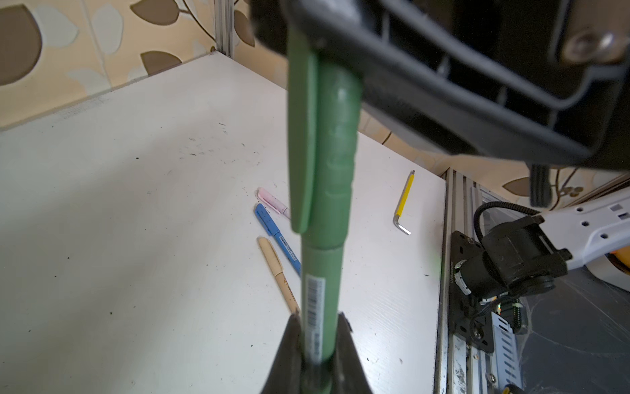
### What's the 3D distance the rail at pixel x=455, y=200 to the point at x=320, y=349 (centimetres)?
58.1 cm

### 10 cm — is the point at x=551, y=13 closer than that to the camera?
yep

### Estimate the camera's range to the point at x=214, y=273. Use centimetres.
30.2 cm

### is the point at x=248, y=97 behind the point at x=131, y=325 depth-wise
yep

